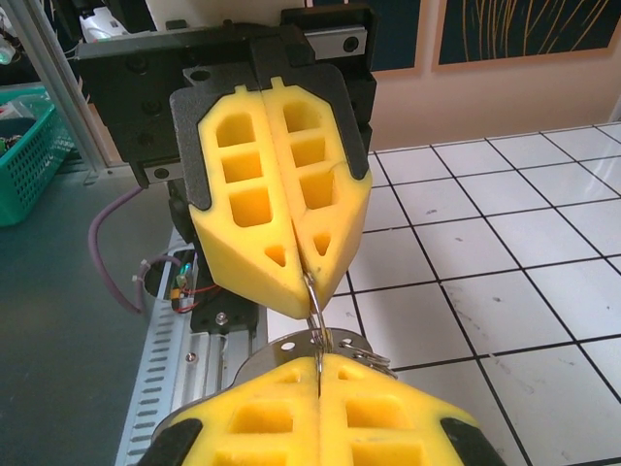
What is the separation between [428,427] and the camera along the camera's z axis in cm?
6.0

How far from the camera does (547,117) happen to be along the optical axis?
0.74 meters

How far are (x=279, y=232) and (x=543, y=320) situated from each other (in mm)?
388

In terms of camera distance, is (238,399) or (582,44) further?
(582,44)

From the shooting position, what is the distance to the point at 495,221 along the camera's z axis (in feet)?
1.66

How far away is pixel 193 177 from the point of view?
0.10 meters

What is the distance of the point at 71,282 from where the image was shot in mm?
479

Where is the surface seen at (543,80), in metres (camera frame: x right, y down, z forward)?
(0.427, -0.287, 0.694)

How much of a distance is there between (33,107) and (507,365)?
0.85 meters

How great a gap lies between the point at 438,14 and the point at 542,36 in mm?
197

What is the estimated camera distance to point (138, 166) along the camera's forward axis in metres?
0.15

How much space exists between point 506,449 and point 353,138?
309 millimetres

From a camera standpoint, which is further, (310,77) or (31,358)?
(31,358)

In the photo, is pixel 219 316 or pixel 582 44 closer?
pixel 219 316

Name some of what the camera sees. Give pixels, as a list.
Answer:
- keyring [313, 309]

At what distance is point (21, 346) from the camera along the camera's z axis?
1.347 ft

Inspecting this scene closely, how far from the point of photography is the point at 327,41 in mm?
139

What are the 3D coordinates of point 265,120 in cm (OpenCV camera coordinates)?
(-1.3, -3.3, 11.0)
